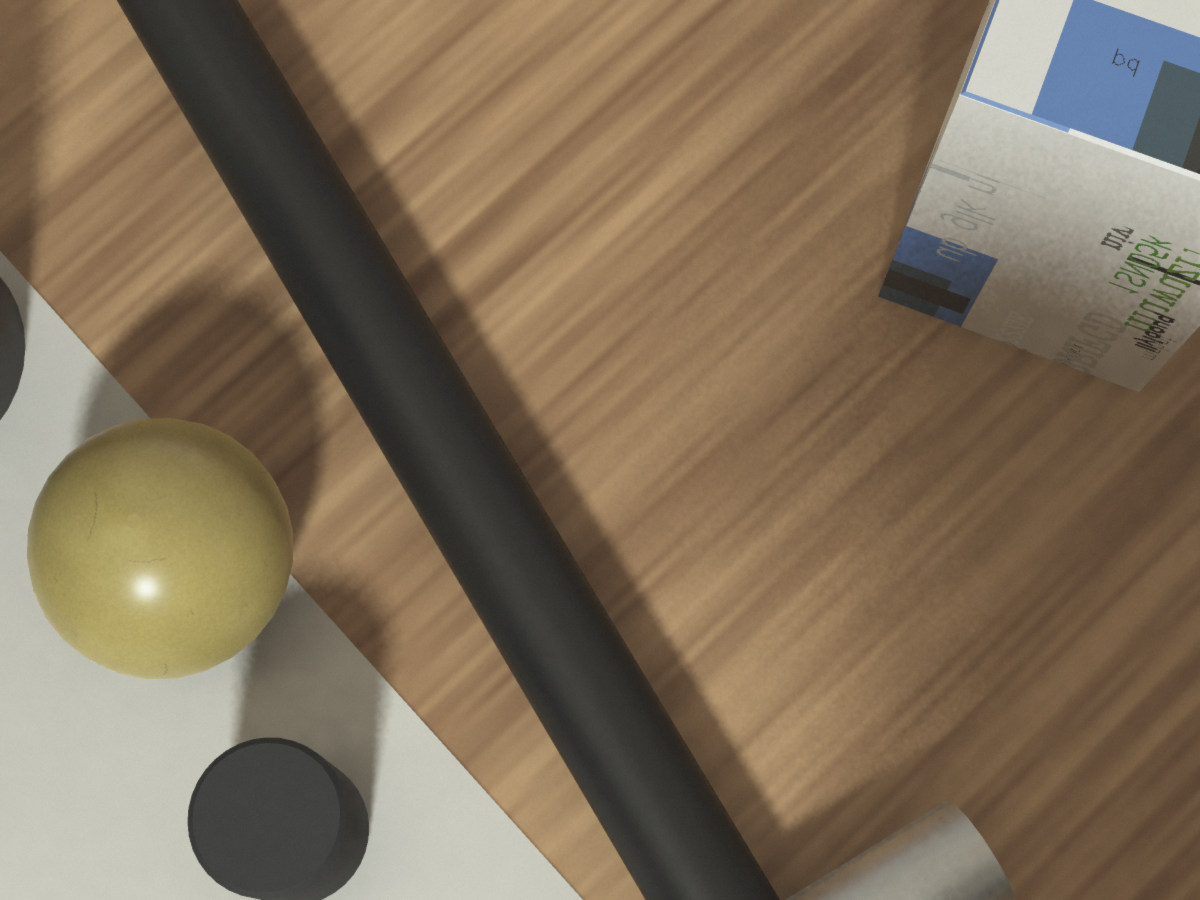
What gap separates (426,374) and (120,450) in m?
0.071

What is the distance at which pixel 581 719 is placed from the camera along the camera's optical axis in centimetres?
45.4

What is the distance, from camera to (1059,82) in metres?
0.386

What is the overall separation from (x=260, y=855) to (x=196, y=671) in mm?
47

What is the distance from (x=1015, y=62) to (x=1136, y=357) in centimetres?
11.1

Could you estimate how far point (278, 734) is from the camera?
1.567 feet

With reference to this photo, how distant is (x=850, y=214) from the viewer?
19.99 inches

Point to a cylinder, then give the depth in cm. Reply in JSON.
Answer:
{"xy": [277, 822], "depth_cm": 42.9}

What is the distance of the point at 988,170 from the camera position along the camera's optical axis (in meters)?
0.412

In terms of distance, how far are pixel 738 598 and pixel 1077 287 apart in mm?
104

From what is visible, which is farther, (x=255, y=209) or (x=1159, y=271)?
(x=255, y=209)

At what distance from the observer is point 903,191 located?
1.671ft

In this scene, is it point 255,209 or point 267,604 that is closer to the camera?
point 267,604

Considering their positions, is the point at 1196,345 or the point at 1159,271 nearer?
the point at 1159,271

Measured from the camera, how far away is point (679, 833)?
1.467 feet

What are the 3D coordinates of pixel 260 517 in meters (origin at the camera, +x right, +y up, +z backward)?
(-0.072, -0.014, -0.445)

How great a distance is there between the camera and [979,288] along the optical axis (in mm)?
473

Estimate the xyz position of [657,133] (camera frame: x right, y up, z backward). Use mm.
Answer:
(14, 77, -513)
